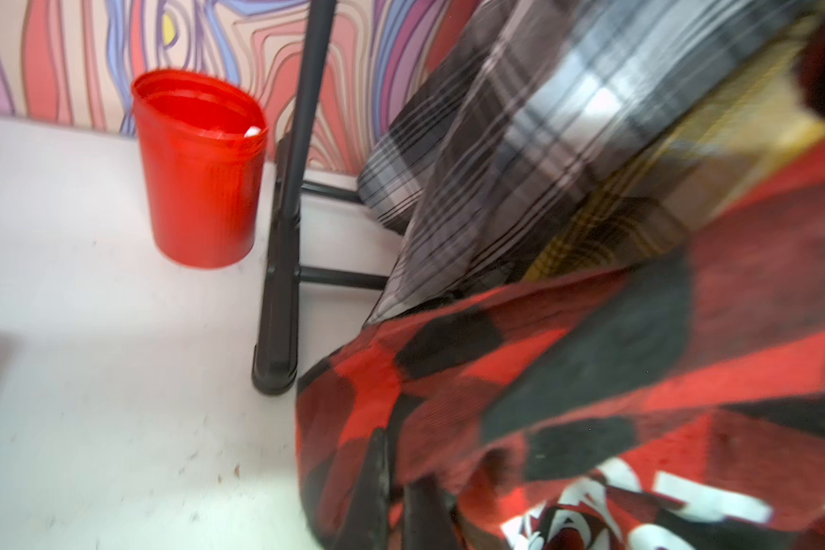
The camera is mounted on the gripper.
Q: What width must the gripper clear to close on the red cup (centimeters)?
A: 10.4
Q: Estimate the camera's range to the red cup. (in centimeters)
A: 32.7
